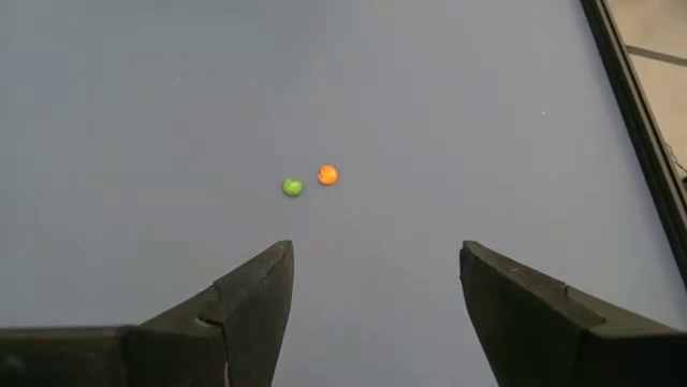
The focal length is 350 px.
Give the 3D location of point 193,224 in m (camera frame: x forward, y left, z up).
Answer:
(0.250, 0.110, -0.021)

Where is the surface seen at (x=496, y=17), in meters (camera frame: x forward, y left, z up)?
(0.425, -0.185, 0.219)

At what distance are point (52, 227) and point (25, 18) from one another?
0.615 ft

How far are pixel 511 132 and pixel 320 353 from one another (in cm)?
28.1

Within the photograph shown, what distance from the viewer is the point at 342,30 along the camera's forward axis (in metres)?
0.358

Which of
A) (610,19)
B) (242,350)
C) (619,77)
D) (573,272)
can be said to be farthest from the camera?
(610,19)

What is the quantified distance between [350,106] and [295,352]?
8.29 inches

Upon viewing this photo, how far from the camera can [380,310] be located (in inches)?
10.09

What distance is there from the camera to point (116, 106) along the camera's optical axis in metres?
0.272

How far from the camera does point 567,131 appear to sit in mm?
375

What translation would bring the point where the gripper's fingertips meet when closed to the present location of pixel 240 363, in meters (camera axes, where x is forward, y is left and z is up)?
(-0.044, 0.030, -0.013)

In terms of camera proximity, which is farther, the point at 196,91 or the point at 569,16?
the point at 569,16

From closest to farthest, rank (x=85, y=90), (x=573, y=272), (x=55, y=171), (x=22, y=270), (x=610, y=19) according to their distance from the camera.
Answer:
1. (x=22, y=270)
2. (x=55, y=171)
3. (x=85, y=90)
4. (x=573, y=272)
5. (x=610, y=19)

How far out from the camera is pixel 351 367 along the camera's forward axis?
0.237m

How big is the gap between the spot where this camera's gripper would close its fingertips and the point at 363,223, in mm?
171

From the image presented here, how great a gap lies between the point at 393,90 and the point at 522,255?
192mm

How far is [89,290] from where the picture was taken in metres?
0.220

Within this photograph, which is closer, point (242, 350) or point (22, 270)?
point (242, 350)

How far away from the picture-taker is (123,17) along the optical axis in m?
0.305

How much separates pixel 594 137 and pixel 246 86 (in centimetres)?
37.2

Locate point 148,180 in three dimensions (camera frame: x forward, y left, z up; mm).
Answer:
(255, 146, 11)

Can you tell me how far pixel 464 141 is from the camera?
13.26 inches

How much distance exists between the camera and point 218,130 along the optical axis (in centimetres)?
28.3

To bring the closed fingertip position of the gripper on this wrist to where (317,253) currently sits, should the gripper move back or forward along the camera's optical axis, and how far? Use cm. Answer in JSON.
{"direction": "forward", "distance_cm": 15.3}

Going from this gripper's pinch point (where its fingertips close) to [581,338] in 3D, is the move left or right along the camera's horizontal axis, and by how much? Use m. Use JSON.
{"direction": "right", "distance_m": 0.029}

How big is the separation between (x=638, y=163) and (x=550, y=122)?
11.1 centimetres

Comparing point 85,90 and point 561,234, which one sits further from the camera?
point 561,234
